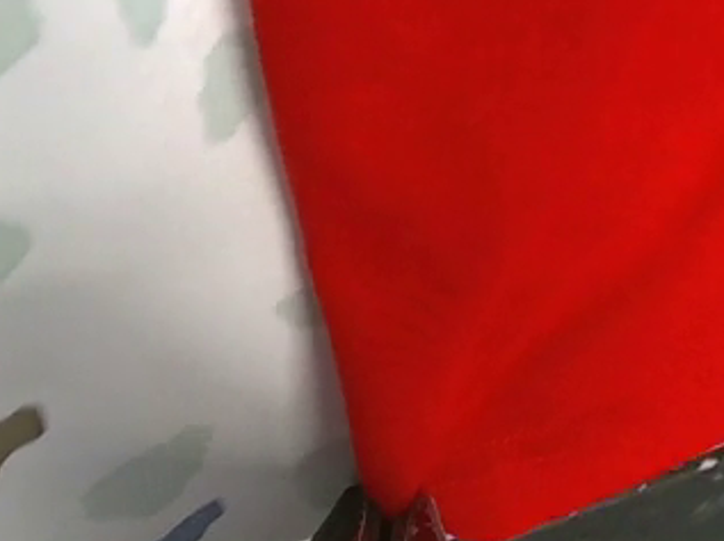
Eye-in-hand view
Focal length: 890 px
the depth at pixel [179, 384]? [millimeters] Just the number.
119
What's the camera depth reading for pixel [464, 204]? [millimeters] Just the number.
115
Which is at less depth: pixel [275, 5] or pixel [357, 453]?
pixel [275, 5]
